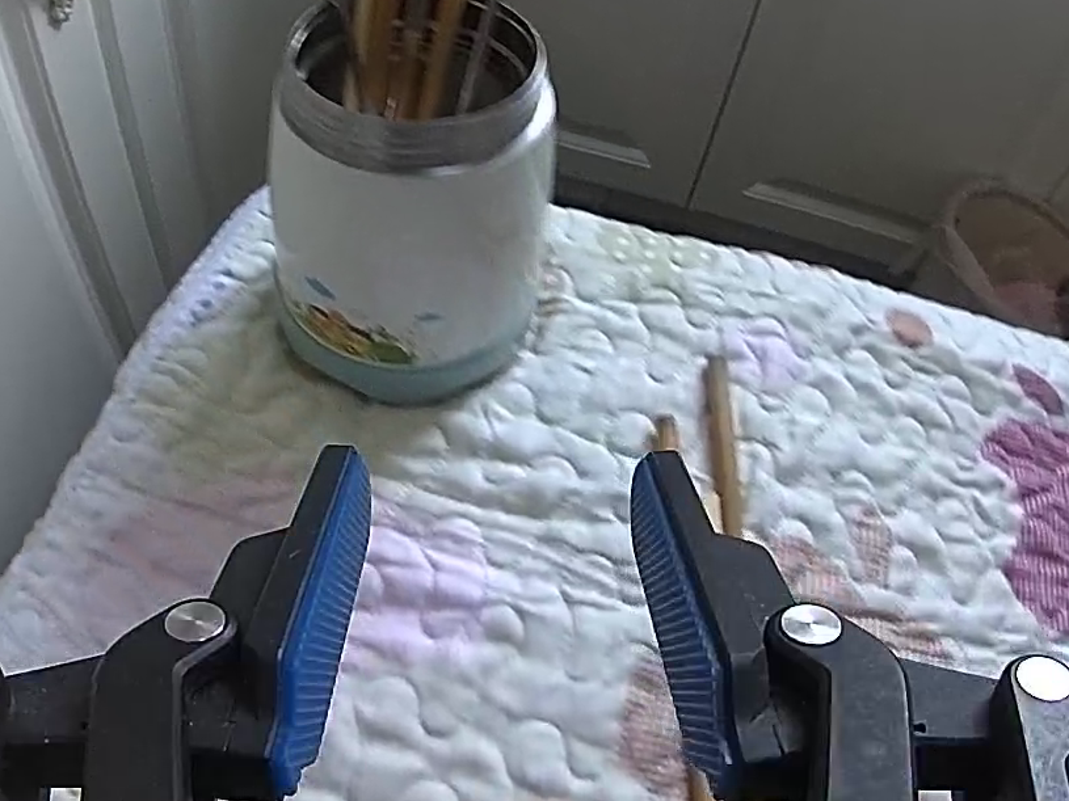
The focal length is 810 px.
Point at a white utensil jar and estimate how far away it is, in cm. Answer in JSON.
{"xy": [408, 232], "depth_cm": 24.3}
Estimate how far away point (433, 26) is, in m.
0.269
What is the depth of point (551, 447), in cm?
29.8
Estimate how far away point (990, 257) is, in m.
0.877
